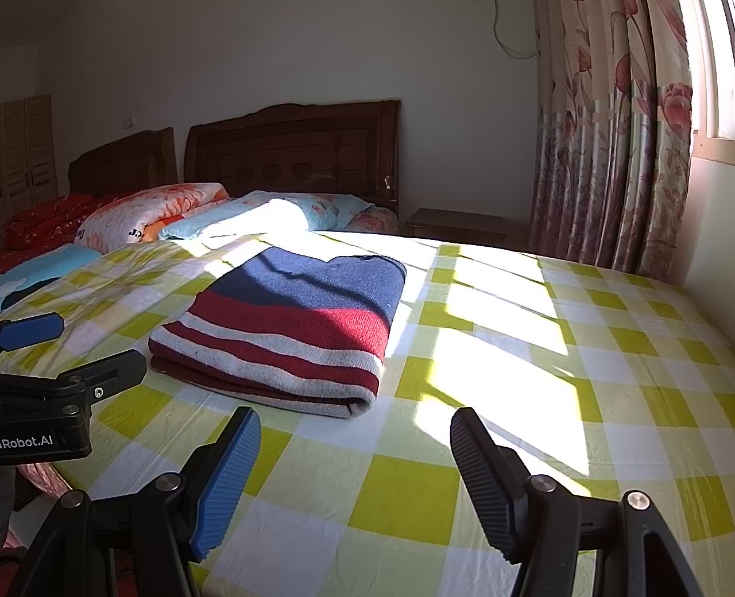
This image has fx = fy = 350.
Is the sweater near (287, 332) more in the foreground than the point at (634, 153)? (Y/N) Answer: Y.
Is the point at (106, 493) more in the foreground than the point at (503, 383)? (Y/N) Answer: Y.
Is the point at (476, 150) more in the foreground than the point at (193, 233)? (Y/N) Answer: N.
